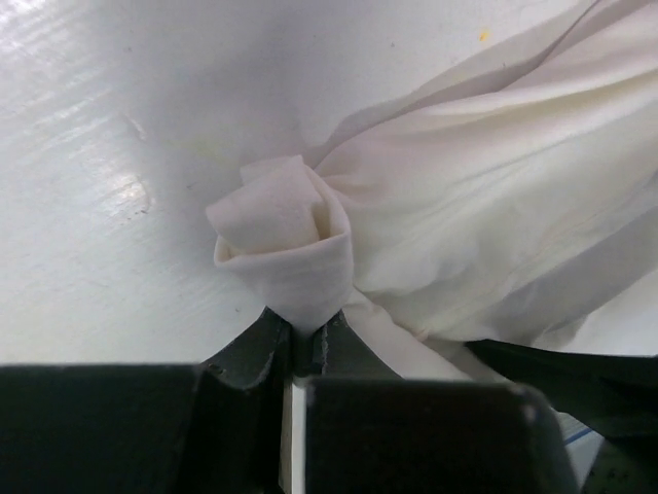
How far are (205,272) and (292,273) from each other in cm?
3.9

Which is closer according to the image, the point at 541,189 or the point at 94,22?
the point at 94,22

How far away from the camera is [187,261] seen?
0.138 meters

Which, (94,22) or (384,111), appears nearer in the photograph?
(94,22)

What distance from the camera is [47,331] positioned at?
0.137 meters

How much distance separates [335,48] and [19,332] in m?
0.137

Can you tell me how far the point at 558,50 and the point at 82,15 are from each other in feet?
0.452

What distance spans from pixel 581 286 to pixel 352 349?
17.1cm

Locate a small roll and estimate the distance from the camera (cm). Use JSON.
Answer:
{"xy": [283, 242], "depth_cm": 12.4}

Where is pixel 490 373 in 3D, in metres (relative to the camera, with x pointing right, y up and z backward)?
(0.090, -0.068, -0.220)

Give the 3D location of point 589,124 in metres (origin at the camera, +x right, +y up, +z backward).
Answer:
(0.090, 0.043, -0.136)

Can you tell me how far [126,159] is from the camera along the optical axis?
0.111 metres

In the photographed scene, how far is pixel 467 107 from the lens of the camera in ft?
0.417

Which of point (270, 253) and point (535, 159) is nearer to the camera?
point (270, 253)

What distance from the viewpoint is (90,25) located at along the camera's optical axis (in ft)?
0.300

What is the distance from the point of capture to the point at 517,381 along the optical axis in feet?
0.691

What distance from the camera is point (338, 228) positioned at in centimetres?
12.8

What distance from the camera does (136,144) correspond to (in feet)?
0.360
